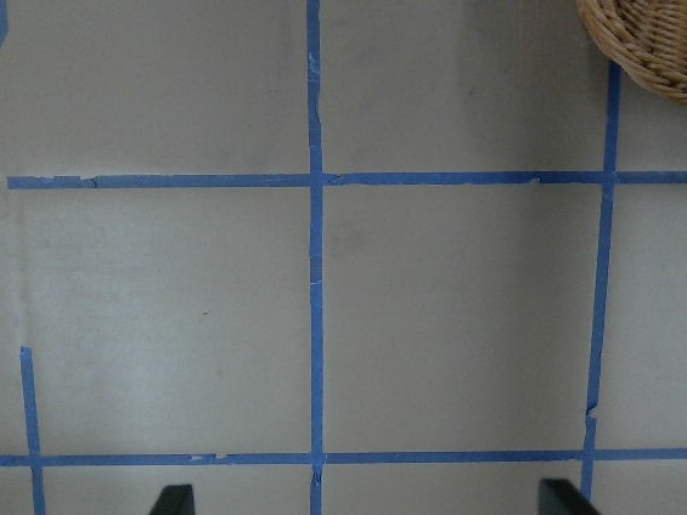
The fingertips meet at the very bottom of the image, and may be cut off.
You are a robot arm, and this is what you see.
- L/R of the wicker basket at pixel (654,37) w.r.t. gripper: right
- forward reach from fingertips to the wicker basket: 29.1cm
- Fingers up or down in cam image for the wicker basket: up
